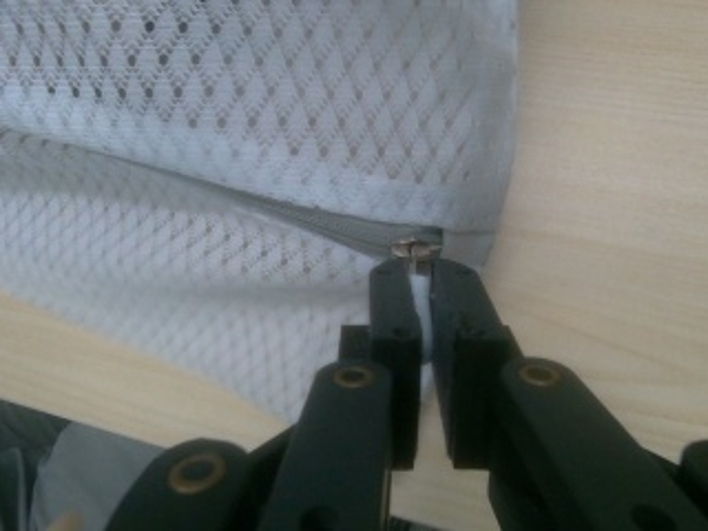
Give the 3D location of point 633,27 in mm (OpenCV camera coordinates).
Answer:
(92, -78, 152)

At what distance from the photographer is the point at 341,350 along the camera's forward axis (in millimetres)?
83

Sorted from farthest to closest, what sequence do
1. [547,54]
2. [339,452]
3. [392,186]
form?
1. [547,54]
2. [392,186]
3. [339,452]

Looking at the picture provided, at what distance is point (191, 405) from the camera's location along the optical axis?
0.18 meters

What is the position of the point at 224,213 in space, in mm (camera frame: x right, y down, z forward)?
(-42, -17, 157)

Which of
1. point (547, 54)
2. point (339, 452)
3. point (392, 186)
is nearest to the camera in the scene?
point (339, 452)

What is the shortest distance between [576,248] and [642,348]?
0.122 feet

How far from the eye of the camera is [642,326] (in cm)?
14.7

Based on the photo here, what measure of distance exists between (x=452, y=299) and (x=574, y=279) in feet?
0.27

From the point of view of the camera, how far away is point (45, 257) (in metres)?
0.18

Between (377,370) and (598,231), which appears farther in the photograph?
(598,231)

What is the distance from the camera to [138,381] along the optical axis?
186mm

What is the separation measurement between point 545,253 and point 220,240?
0.11 m

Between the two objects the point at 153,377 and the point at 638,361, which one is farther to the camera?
the point at 153,377

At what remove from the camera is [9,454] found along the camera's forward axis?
287 mm

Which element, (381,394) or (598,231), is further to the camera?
(598,231)

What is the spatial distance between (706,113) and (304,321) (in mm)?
144

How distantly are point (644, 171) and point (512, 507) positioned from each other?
12.7 cm

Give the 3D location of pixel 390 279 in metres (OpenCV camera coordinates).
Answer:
(0.008, 0.003, 0.100)

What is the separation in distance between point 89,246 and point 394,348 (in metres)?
0.14

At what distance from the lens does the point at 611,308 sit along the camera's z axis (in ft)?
0.49

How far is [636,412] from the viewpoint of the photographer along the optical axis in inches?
5.76

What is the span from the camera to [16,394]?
0.20 metres
